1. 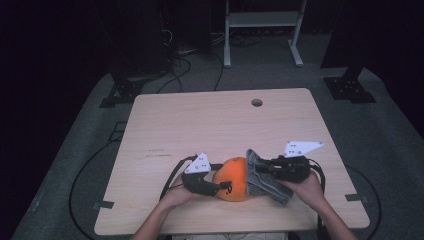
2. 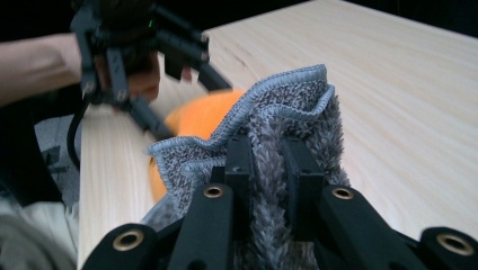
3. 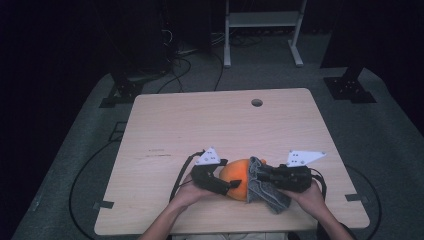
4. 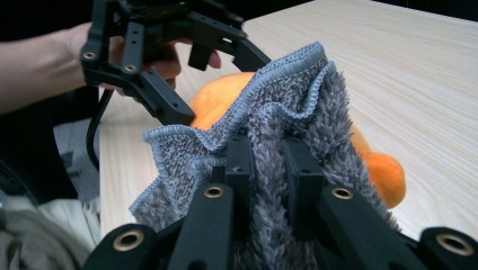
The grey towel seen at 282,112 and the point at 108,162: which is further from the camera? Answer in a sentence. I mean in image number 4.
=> The farther one is the point at 108,162.
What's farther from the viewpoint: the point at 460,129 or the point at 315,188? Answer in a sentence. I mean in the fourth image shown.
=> I'd go with the point at 460,129.
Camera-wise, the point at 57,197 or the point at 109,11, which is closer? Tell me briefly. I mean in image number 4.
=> The point at 109,11, by the look of it.
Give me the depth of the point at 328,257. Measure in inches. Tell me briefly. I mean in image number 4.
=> 2.4 in from the camera.
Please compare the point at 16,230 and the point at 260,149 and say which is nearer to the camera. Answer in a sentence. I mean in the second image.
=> It's the point at 260,149.
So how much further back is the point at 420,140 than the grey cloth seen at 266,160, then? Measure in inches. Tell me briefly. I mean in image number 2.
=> Roughly 6.6 in farther from the camera.
